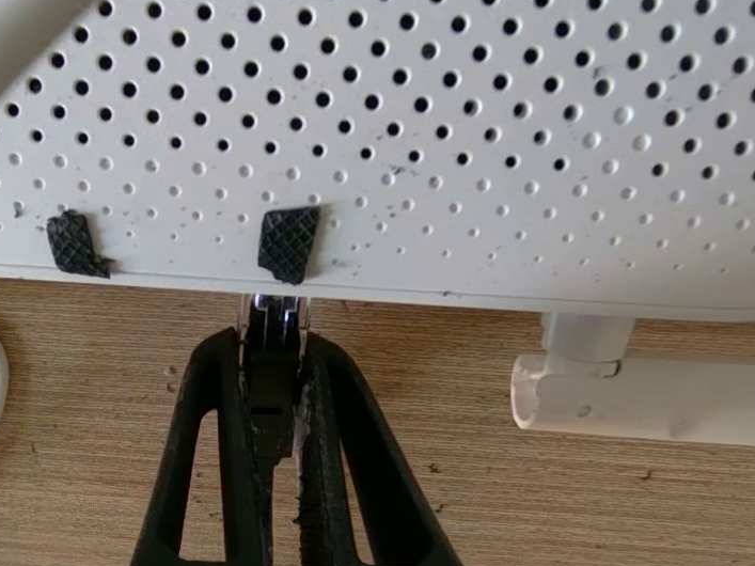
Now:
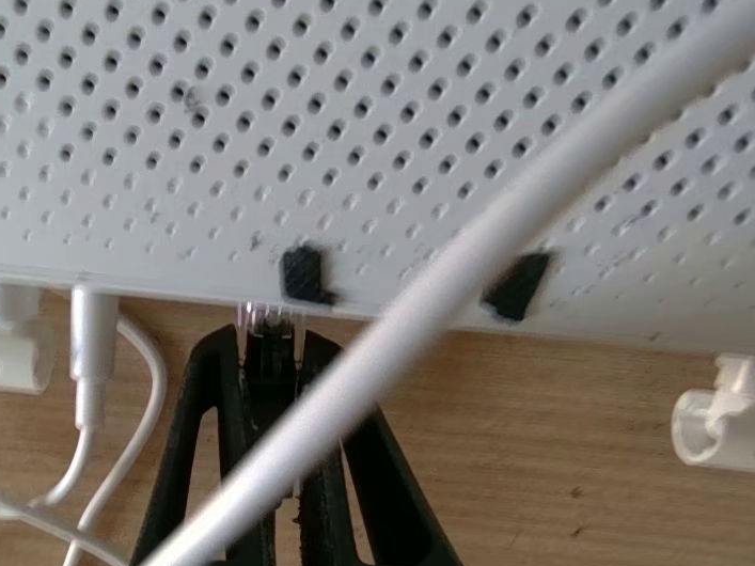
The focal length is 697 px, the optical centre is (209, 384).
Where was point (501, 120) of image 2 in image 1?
[249, 68]
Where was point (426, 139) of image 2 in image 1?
[175, 92]
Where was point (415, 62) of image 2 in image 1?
[153, 10]
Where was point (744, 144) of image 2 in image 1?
[504, 86]
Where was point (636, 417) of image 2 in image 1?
[485, 386]
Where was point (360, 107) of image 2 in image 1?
[102, 62]
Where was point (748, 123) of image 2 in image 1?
[501, 63]
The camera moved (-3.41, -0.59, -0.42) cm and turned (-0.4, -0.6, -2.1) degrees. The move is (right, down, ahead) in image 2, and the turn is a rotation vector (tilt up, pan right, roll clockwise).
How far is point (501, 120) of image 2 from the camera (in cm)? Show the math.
In image 1: (249, 68)
Lens distortion: small
Without the rotation = (249, 68) rotated by (0.4, 0.6, 2.1) degrees = (268, 64)
Shift in x = 268 - 501 = -233 px
Pixels from centre = 268 - 209 = 59 px
Depth = (focal length * move right - pixels from centre * move ahead) / shift = (697 * (-3.41) - 59 * (-0.42)) / (-233) = (-2376.77 - (-24.78)) / (-233) = -2351.99 / (-233) = 10.1 cm
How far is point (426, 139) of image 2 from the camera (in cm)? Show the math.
In image 1: (175, 92)
Lens distortion: small
Without the rotation = (175, 92) rotated by (0.4, 0.6, 2.1) degrees = (193, 85)
Shift in x = 193 - 426 = -233 px
Pixels from centre = 193 - 209 = -16 px
Depth = (focal length * move right - pixels from centre * move ahead) / shift = (697 * (-3.41) - (-16) * (-0.42)) / (-233) = (-2376.77 - 6.72) / (-233) = -2383.49 / (-233) = 10.2 cm
